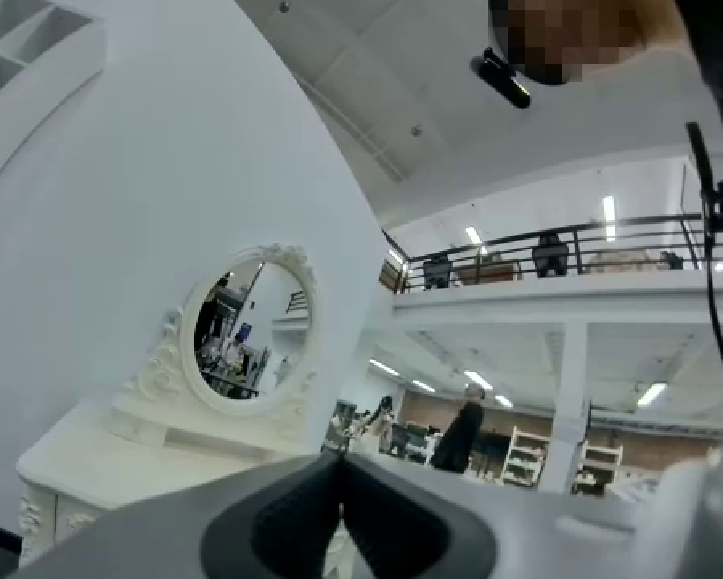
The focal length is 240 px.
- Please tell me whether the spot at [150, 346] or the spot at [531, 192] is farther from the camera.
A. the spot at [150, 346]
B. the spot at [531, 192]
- B
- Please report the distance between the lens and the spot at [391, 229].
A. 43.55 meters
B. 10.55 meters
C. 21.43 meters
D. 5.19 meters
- D
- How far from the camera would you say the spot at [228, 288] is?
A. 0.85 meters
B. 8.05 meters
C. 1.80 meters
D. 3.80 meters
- A
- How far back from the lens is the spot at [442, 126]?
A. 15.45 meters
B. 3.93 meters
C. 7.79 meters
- B
